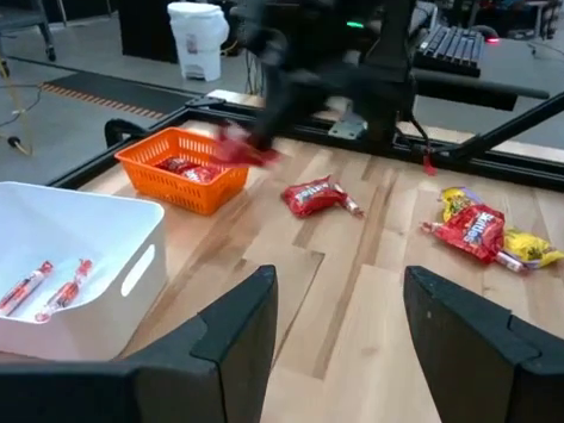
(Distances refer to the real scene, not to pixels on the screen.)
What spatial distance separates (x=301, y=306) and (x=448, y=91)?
0.705 meters

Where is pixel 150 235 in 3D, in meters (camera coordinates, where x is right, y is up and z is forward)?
(-0.115, -0.021, 0.349)

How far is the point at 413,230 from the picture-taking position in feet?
1.607

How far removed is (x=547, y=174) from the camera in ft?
1.909

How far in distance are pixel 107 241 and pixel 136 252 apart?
0.347 feet

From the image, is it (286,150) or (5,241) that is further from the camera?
(286,150)

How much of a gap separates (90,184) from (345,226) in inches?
14.43

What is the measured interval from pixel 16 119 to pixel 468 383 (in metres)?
3.539

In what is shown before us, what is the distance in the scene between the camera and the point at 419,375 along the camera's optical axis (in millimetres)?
321

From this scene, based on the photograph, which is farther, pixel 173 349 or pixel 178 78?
pixel 178 78

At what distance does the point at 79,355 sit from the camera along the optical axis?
316 mm

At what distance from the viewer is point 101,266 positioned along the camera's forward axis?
0.415 meters

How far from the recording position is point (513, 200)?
1.810 ft

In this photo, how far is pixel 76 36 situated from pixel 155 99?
8.288 feet

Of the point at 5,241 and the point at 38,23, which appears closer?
the point at 5,241

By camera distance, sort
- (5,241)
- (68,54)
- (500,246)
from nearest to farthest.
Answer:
(5,241) < (500,246) < (68,54)

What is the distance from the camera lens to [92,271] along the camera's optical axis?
1.339 feet

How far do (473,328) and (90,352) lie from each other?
0.325 meters

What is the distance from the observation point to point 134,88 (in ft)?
11.607

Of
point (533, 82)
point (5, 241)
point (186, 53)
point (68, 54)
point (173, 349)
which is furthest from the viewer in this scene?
point (68, 54)

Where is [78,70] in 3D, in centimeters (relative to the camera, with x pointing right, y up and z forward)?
(-198.4, 137.3, 389.0)

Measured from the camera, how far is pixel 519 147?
69.4cm

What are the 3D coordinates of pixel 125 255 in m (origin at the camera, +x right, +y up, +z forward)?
(-0.162, -0.046, 0.412)
